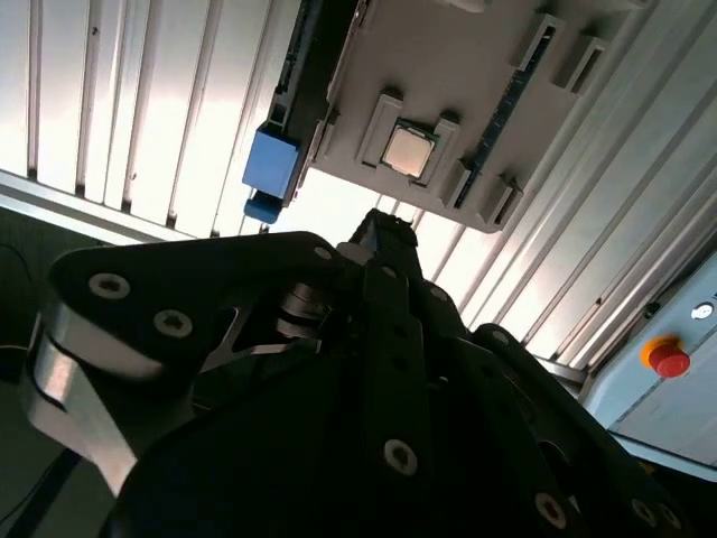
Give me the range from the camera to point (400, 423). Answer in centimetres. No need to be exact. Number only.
7
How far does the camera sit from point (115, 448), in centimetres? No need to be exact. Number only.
6
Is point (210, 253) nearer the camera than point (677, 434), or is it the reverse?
point (210, 253)
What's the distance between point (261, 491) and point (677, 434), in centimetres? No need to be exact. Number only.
55
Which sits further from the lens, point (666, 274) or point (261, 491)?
point (666, 274)
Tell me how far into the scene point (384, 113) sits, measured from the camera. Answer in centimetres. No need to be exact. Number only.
33
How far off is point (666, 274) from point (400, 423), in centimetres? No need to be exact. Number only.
44
